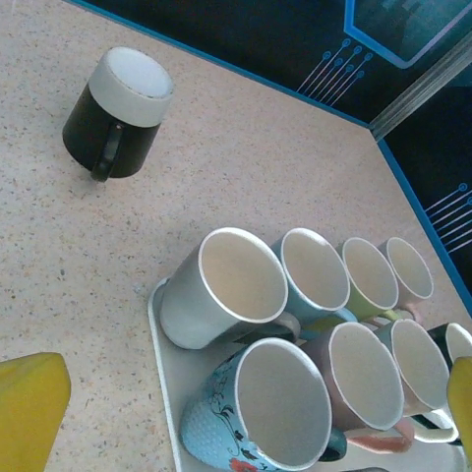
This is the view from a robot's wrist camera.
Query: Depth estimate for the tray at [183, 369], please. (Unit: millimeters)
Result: 329mm
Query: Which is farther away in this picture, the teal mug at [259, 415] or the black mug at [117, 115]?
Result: the black mug
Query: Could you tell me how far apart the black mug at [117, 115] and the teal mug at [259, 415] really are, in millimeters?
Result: 280mm
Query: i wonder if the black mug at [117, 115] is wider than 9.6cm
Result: no
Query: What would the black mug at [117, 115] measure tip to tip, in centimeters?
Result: 12.4cm
